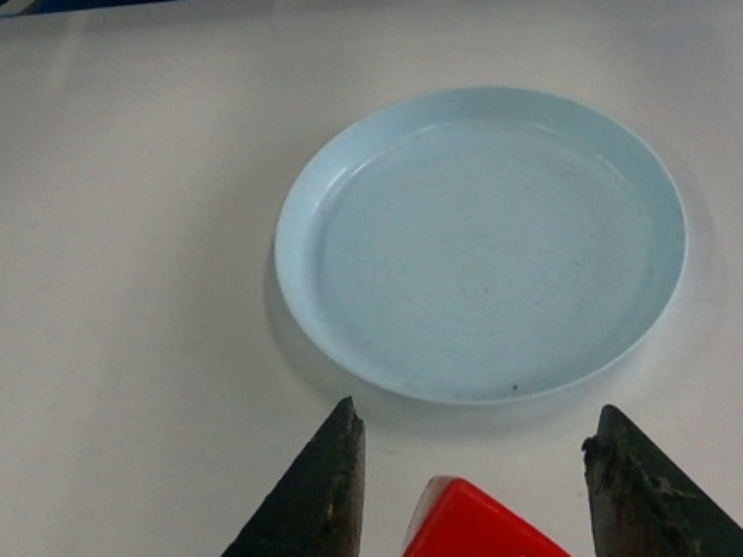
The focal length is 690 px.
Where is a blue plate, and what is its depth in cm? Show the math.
Pixel: (481, 244)
Edge pixels: (276, 245), (685, 245)
Size in pixels = 685 - 276 = 409 px
Actual size: about 18.6 cm
Depth = focal length * actual size / size in pixels = 690 * 18.6 / 409 = 31.4 cm
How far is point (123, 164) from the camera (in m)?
0.404
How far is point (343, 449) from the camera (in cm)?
8.5
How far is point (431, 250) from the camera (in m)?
0.334
